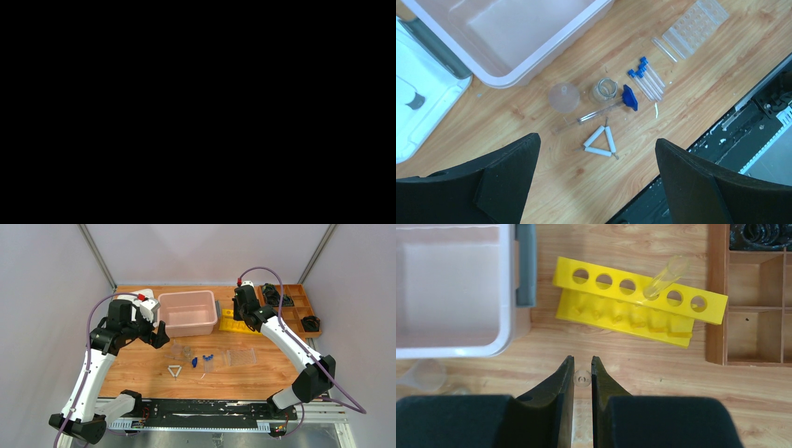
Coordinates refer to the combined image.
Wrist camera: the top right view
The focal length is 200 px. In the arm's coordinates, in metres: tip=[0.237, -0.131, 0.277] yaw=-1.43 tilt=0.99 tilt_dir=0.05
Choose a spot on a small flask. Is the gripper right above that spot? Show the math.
Small flask: pixel (604, 90)
Spot straight below the gripper: (579, 137)
Offset right in the picture ~ 0.037 m
Offset up in the picture ~ 0.082 m
Picture right, in the arm's axes = (cos(yaw), sin(yaw)) = (cos(-1.43), sin(-1.43)) = (0.140, -0.990)
Picture up, in the arm's axes = (-sin(yaw), cos(yaw)) = (0.990, 0.140)
Move = offset right * picture right + offset up * picture up = 0.037 * (0.140, -0.990) + 0.082 * (0.990, 0.140) = (0.086, -0.025) m
Goal = tip + move = (0.237, -0.131) + (0.086, -0.025) = (0.323, -0.156) m
Distance to move = sqrt(0.086**2 + (-0.025)**2) = 0.090 m
Lined up (within 0.02 m)? 0.090 >= 0.02, so no
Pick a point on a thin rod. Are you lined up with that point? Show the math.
Thin rod: pixel (594, 115)
Spot straight below the gripper: (579, 137)
Offset right in the picture ~ 0.029 m
Offset up in the picture ~ 0.045 m
Picture right, in the arm's axes = (cos(yaw), sin(yaw)) = (cos(-1.43), sin(-1.43)) = (0.140, -0.990)
Picture up, in the arm's axes = (-sin(yaw), cos(yaw)) = (0.990, 0.140)
Move = offset right * picture right + offset up * picture up = 0.029 * (0.140, -0.990) + 0.045 * (0.990, 0.140) = (0.049, -0.022) m
Goal = tip + move = (0.237, -0.131) + (0.049, -0.022) = (0.286, -0.153) m
Distance to move = sqrt(0.049**2 + (-0.022)**2) = 0.054 m
Lined up (within 0.02 m)? 0.054 >= 0.02, so no
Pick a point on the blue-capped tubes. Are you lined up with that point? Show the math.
Blue-capped tubes: pixel (645, 79)
Spot straight below the gripper: (579, 137)
Offset right in the picture ~ 0.139 m
Offset up in the picture ~ 0.128 m
Picture right, in the arm's axes = (cos(yaw), sin(yaw)) = (cos(-1.43), sin(-1.43)) = (0.140, -0.990)
Picture up, in the arm's axes = (-sin(yaw), cos(yaw)) = (0.990, 0.140)
Move = offset right * picture right + offset up * picture up = 0.139 * (0.140, -0.990) + 0.128 * (0.990, 0.140) = (0.146, -0.120) m
Goal = tip + move = (0.237, -0.131) + (0.146, -0.120) = (0.383, -0.251) m
Distance to move = sqrt(0.146**2 + (-0.120)**2) = 0.189 m
Lined up (within 0.02 m)? 0.189 >= 0.02, so no
